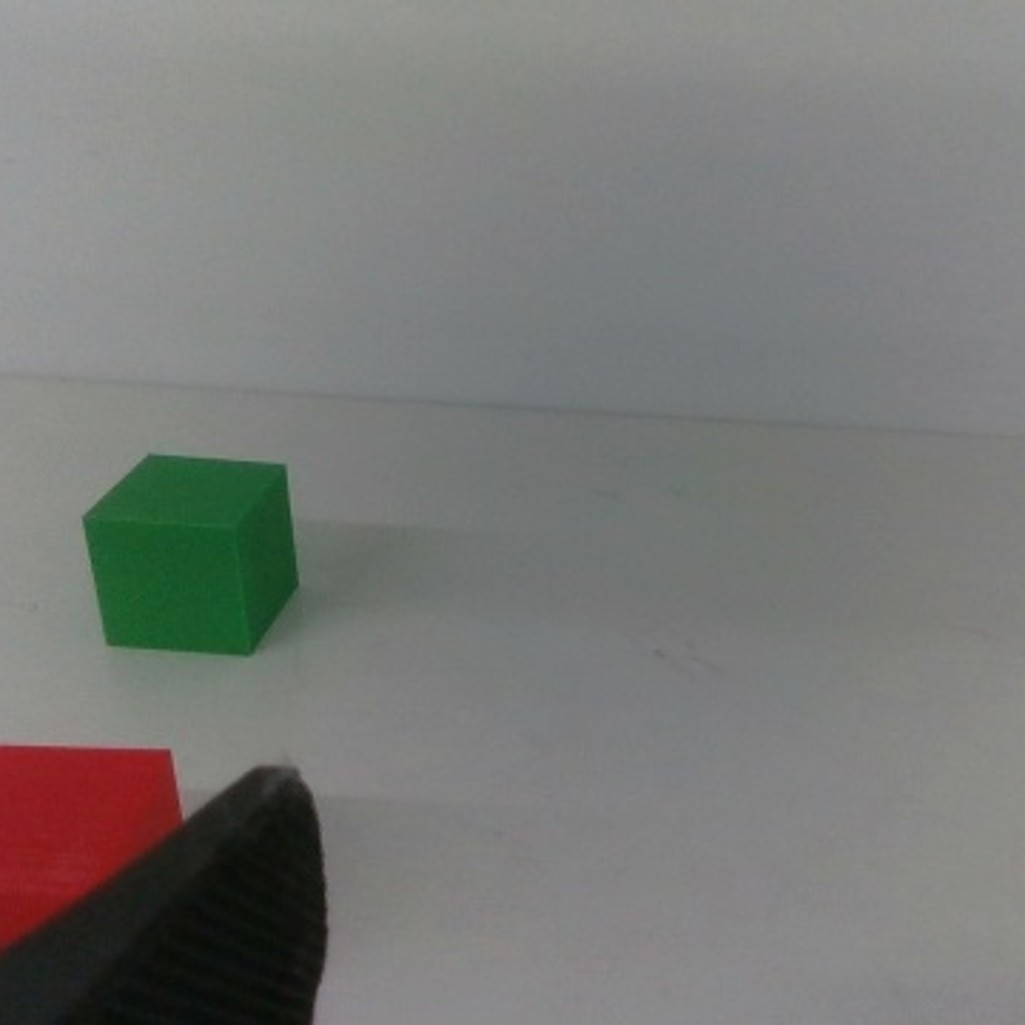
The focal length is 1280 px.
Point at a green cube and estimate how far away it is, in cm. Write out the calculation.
Position in the image: (189, 556)
Edge pixels: (89, 555), (294, 555)
Apparent size = 294 - 89 = 205 px
Real size ≈ 7.0 cm
Distance = focal length × real size / apparent size = 1280 × 7.0 / 205 = 43.7 cm
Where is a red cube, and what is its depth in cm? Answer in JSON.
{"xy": [9, 872], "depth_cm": 27.0}
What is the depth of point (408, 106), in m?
0.59
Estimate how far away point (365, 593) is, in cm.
48.4
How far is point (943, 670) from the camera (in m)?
0.45
